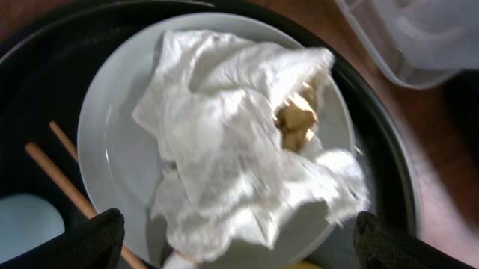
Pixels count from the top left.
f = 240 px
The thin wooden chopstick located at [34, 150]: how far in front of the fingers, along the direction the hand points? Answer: Around 9.3 centimetres forward.
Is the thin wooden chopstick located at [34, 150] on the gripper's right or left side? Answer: Left, judging by the image.
